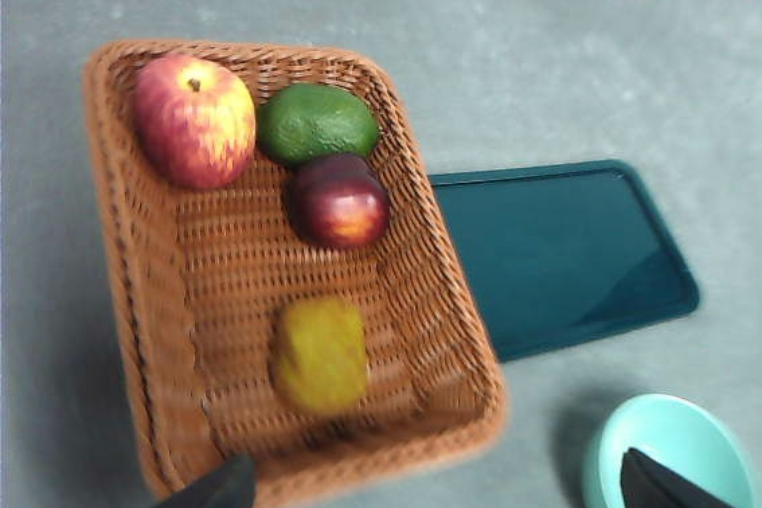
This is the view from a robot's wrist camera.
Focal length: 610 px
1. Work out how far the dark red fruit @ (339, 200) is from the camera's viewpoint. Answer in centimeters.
That's 37.7 cm.
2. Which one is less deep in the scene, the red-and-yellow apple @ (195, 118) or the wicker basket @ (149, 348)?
The wicker basket sits closer.
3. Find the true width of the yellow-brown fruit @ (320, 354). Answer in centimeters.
I'd put it at 5.4 cm.
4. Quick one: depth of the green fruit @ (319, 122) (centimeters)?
About 40.0 cm.
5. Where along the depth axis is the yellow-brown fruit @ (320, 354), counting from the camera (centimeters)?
Depth: 33.5 cm.
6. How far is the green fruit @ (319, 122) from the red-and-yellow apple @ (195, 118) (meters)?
Roughly 0.079 m.
